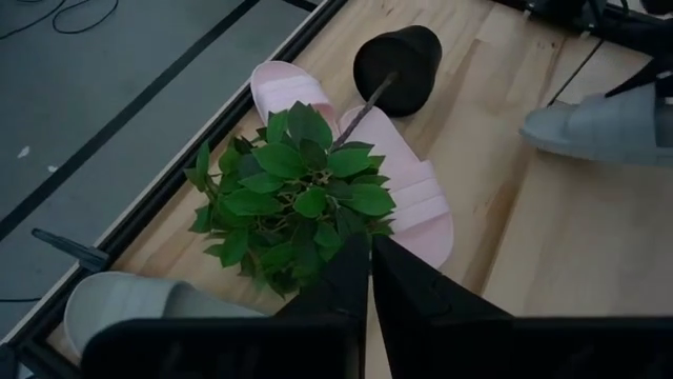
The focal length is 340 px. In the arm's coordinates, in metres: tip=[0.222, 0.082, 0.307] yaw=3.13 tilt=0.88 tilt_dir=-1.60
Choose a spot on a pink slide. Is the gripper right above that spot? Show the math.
Pink slide: pixel (410, 200)
Where the gripper would land: (342, 352)
Gap right in the picture ≈ 0.080 m
Gap up in the picture ≈ 0.162 m
Picture right, in the arm's axes = (cos(yaw), sin(yaw)) = (cos(3.13), sin(3.13)) = (-1.000, 0.012)
Picture up, in the arm's axes = (-sin(yaw), cos(yaw)) = (-0.012, -1.000)
Move = gap right × picture right + gap up × picture up = 0.080 × (-1.000, 0.012) + 0.162 × (-0.012, -1.000) = (-0.082, -0.161) m
Target = tip + move = (0.222, 0.082) + (-0.082, -0.161) = (0.140, -0.079) m
Length of the move = √((-0.082)² + (-0.161)²) = 0.181 m
Lined up (within 0.02 m)? 0.181 ≥ 0.02, so no
